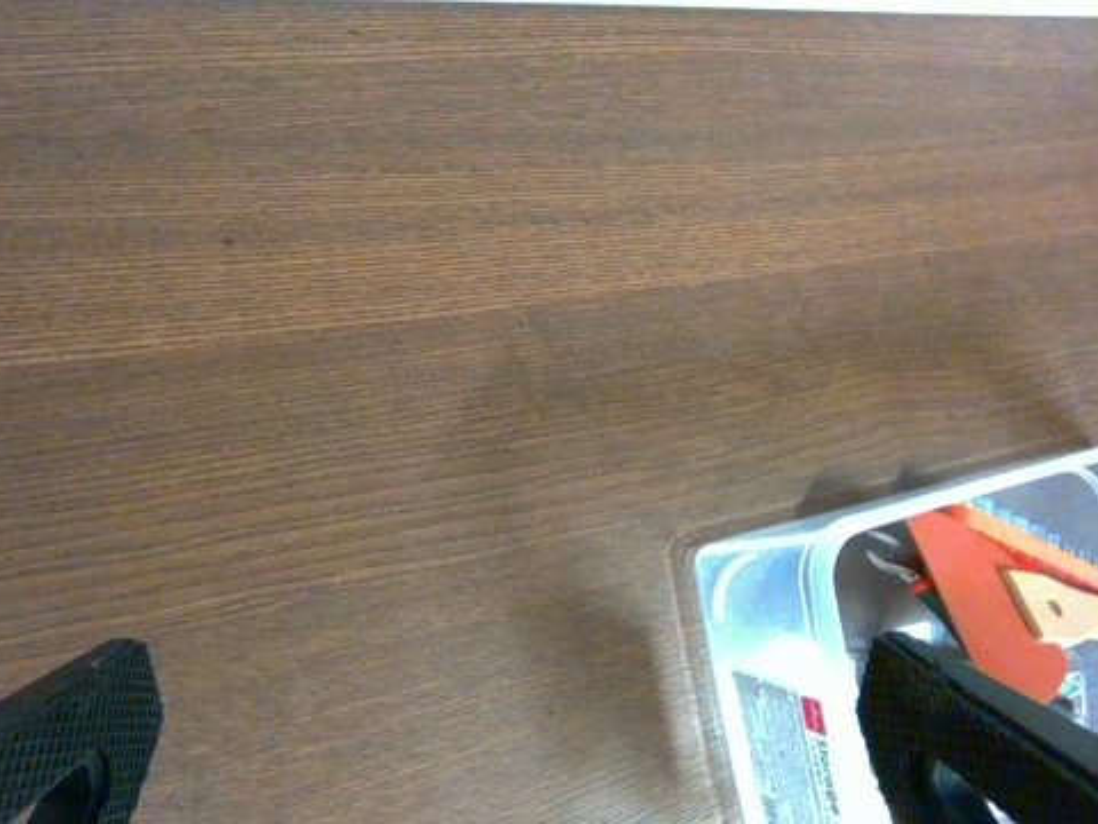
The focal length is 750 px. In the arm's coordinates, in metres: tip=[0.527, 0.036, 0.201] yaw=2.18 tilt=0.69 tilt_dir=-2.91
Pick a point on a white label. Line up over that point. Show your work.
White label: pixel (783, 722)
Spot straight below the gripper: (356, 590)
Offset right in the image ≈ 0.156 m
Offset up in the image ≈ -0.047 m
Image right, in the arm's axes = (cos(yaw), sin(yaw)) = (cos(2.18), sin(2.18)) = (-0.572, 0.820)
Image up, in the arm's axes = (-sin(yaw), cos(yaw)) = (-0.820, -0.572)
Move = offset right × image right + offset up × image up = 0.156 × (-0.572, 0.820) + (-0.047) × (-0.820, -0.572) = (-0.051, 0.155) m
New position = tip + move = (0.527, 0.036) + (-0.051, 0.155) = (0.476, 0.191) m
Distance to move = √((-0.051)² + 0.155²) = 0.163 m
Lined up already (within 0.02 m)? 0.163 ≥ 0.02, so no
